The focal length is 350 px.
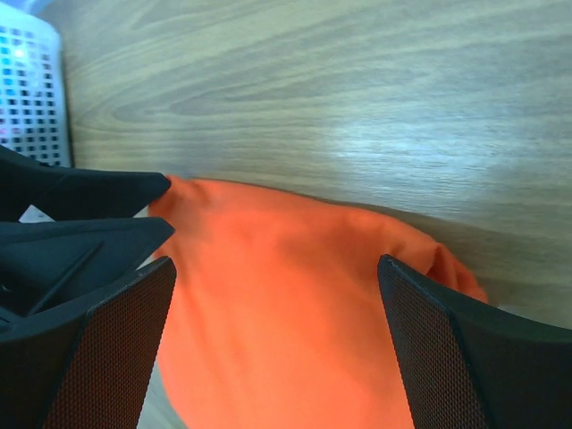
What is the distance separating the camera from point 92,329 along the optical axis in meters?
0.087

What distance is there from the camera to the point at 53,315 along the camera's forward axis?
0.086m

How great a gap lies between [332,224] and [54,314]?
119 mm

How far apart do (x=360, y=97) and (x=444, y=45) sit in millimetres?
41

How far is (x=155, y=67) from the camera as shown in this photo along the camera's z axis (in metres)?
0.286

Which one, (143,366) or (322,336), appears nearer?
(143,366)

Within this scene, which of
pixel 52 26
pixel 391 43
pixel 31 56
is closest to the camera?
pixel 391 43

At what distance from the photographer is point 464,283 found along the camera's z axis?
14.2 cm

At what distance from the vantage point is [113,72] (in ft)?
1.117

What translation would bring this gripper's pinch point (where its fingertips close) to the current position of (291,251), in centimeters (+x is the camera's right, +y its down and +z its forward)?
(0.8, -0.1, 3.6)

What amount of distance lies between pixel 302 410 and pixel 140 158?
0.260m

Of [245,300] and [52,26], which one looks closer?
[245,300]

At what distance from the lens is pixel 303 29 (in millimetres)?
181

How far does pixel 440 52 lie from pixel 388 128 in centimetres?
3.6

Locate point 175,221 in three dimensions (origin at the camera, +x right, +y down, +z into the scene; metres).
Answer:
(-0.083, 0.004, 0.257)

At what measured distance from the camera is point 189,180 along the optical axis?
256 mm

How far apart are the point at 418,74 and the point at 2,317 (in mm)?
216

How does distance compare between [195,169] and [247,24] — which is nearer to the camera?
[247,24]

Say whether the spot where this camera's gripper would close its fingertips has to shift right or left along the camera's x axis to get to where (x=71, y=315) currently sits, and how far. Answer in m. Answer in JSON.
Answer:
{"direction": "left", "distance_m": 0.047}

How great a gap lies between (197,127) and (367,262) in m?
0.167

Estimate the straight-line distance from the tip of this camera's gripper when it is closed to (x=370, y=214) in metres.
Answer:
0.051

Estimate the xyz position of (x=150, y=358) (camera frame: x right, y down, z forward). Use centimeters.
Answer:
(-4.8, 5.0, 12.1)

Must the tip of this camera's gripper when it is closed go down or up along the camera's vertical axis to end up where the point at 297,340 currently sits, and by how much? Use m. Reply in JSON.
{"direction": "down", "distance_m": 0.047}

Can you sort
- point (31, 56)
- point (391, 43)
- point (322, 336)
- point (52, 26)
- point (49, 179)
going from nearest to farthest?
1. point (391, 43)
2. point (322, 336)
3. point (49, 179)
4. point (31, 56)
5. point (52, 26)

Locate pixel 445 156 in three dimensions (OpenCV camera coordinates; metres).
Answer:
(0.065, -0.025, 0.144)

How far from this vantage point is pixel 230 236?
22.0 cm

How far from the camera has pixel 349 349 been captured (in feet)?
0.544
